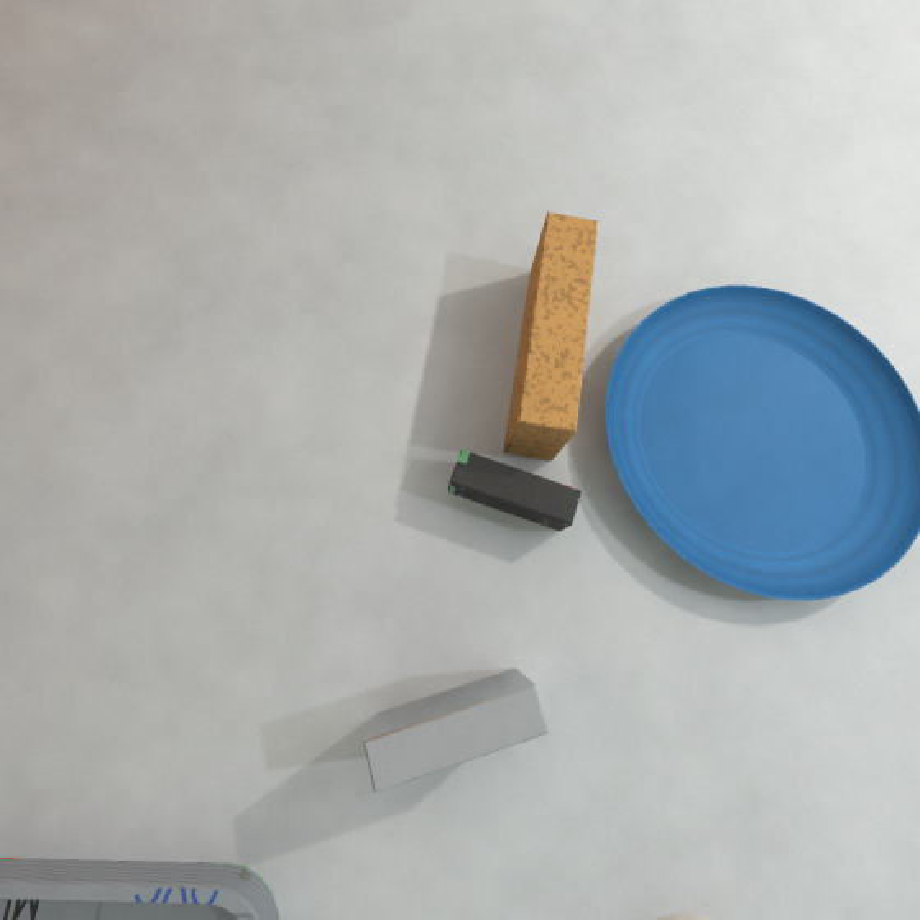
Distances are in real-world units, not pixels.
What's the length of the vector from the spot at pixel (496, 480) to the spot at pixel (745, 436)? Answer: 154 mm.
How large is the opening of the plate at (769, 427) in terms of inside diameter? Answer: 182 mm.
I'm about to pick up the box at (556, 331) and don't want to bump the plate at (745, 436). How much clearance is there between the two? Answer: 23 mm.
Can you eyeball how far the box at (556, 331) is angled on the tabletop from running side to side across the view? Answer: 80°.
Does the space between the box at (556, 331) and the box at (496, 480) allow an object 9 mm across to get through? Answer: Yes.
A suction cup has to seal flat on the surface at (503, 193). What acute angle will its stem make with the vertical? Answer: 0°.
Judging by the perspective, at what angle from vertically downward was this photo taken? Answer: 16°.
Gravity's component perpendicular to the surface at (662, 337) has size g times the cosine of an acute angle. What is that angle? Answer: 25°.
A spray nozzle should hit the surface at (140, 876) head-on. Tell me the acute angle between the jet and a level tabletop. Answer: 0°.
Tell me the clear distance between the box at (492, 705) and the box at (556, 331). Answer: 111 mm.
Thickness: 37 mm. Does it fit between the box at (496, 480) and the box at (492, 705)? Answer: Yes.
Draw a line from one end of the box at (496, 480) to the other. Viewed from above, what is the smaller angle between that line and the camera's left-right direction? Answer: 19°.
